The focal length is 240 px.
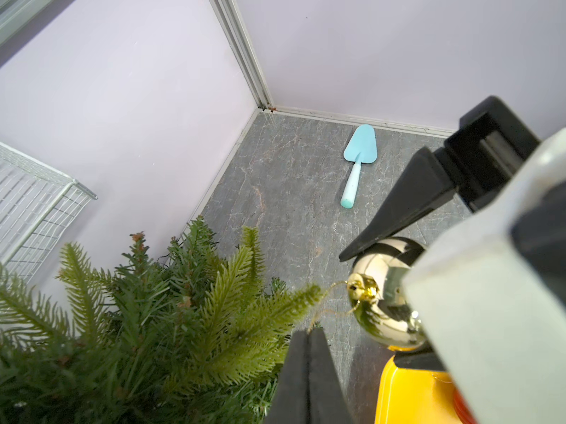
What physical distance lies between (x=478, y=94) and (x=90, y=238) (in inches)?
29.34

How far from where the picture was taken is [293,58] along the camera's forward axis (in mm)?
559

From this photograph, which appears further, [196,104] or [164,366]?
[196,104]

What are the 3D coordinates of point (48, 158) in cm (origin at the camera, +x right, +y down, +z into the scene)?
(-33.3, -7.2, 37.2)

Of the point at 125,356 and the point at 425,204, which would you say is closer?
the point at 425,204

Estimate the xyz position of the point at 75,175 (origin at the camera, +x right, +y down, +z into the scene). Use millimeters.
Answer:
(-321, -54, 401)

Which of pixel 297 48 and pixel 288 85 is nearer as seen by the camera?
pixel 297 48

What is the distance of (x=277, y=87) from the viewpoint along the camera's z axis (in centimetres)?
65.1

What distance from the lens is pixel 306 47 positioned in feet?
1.711

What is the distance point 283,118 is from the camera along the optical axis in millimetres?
657

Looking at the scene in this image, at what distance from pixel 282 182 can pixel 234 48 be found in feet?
1.089

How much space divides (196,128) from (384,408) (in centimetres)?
59.9

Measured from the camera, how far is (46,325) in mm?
162

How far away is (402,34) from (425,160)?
1.479ft

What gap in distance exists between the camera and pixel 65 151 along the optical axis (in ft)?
1.258

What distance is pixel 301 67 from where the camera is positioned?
567 mm

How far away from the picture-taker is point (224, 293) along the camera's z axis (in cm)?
17.0

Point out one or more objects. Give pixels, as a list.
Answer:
- shiny gold bauble (383, 304)
